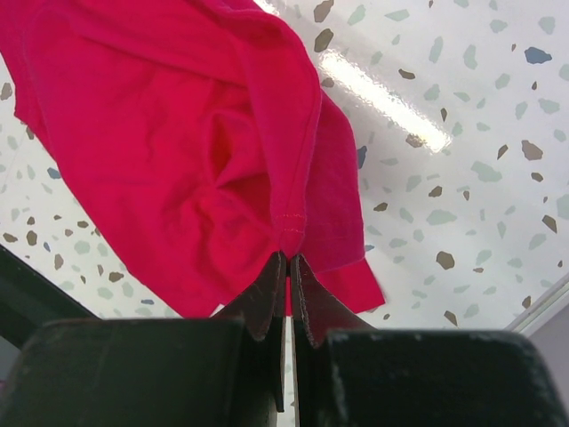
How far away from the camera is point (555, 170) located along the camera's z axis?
285 mm

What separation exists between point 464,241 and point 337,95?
17.2 centimetres

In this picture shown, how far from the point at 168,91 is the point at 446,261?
30.1 cm

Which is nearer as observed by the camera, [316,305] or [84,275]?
[316,305]

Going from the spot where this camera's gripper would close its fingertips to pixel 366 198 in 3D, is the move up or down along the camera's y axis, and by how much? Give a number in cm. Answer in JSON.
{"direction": "up", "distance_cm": 3.6}

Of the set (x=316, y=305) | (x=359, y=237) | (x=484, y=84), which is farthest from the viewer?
(x=484, y=84)

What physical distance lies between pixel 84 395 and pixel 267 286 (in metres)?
0.07

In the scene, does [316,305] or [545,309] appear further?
[545,309]

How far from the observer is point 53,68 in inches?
12.78

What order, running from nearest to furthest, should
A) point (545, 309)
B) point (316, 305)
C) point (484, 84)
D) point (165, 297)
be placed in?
point (316, 305) → point (484, 84) → point (545, 309) → point (165, 297)

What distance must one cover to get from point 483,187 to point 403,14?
0.16 m

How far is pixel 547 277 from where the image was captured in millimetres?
307

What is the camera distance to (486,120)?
0.28 metres

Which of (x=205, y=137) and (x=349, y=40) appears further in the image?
(x=205, y=137)

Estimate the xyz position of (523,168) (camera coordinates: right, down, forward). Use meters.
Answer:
(0.193, -0.042, 0.289)

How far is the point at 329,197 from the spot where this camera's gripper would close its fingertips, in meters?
0.05

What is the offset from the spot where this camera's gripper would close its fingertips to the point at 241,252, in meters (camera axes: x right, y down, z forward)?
(-0.048, 0.014, 0.193)

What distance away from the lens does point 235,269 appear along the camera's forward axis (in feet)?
1.15

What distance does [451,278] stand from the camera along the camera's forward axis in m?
0.32

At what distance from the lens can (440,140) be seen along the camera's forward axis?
0.969 ft

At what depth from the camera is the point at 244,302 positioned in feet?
0.30

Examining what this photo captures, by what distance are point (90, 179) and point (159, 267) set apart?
0.360 ft

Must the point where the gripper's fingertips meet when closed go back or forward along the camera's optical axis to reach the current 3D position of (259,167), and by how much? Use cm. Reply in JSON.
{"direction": "forward", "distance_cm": 14.5}

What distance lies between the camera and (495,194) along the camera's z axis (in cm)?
29.8

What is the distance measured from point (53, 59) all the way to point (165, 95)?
0.11 meters

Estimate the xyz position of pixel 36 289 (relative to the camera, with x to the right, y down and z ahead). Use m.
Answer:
(-0.307, 0.085, 0.415)

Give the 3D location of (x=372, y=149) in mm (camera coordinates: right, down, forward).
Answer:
(71, -62, 308)
